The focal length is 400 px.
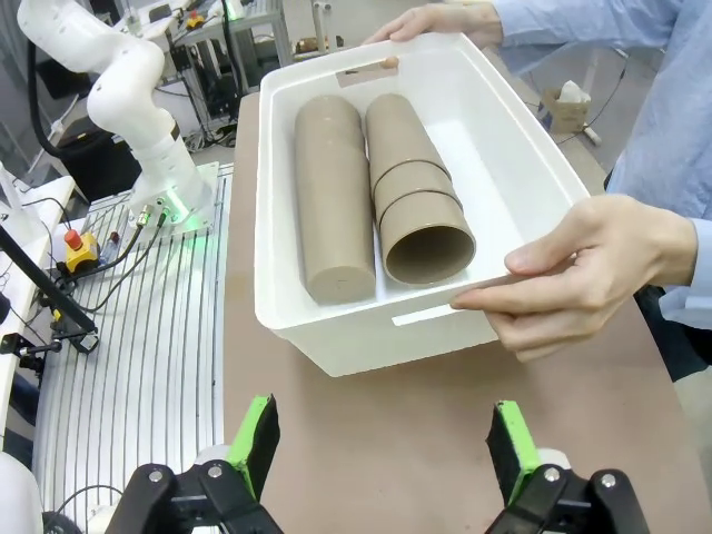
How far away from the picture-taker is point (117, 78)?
0.549m

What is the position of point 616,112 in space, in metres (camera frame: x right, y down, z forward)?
(2.046, -1.332, 2.414)

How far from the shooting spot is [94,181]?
2023mm

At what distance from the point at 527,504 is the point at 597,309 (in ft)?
0.501

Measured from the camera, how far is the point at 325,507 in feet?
1.286

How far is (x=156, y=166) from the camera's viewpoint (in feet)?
2.479

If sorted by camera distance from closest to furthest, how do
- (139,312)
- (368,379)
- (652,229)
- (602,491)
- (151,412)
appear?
(602,491)
(652,229)
(368,379)
(151,412)
(139,312)

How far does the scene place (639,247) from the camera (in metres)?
0.189

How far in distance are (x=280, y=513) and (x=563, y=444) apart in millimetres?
339

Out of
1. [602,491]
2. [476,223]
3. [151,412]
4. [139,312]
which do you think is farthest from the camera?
[139,312]

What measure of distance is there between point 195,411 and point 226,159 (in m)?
2.043

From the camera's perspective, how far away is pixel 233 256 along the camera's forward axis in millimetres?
610

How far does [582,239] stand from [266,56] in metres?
3.506

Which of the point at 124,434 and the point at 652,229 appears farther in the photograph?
the point at 124,434

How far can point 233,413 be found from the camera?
46.5 centimetres

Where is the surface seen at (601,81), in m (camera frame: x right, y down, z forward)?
(2.164, -1.773, 2.684)

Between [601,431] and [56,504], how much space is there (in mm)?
916

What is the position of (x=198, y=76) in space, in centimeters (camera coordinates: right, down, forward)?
(-102.9, -135.5, 220.3)

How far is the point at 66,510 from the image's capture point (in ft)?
1.657

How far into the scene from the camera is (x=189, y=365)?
66.4 centimetres

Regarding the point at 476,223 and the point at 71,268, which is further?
the point at 71,268

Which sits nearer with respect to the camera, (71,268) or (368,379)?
(368,379)

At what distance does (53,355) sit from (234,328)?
0.538 meters
